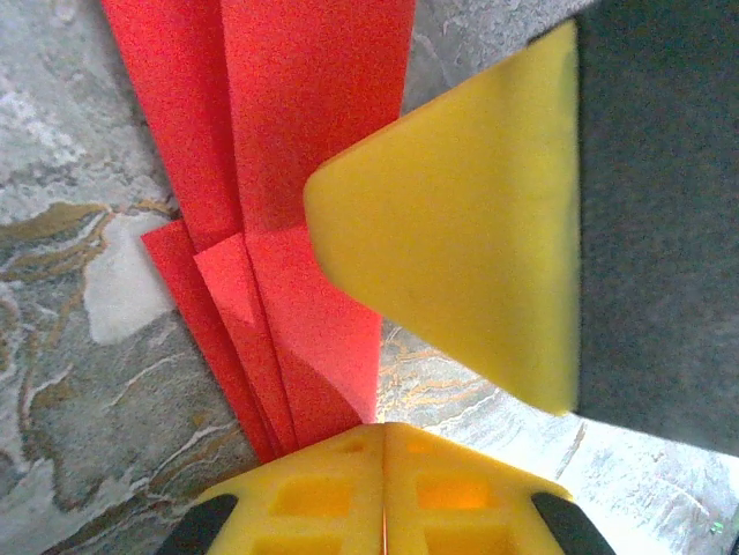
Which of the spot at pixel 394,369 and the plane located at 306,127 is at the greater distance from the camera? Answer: spot at pixel 394,369
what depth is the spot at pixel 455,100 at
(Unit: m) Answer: 0.042
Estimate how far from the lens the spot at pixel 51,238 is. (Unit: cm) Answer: 6.0
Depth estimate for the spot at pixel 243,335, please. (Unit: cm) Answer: 7.4
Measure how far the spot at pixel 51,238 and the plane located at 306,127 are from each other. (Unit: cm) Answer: 4.1
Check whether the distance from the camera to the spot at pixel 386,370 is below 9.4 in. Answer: yes
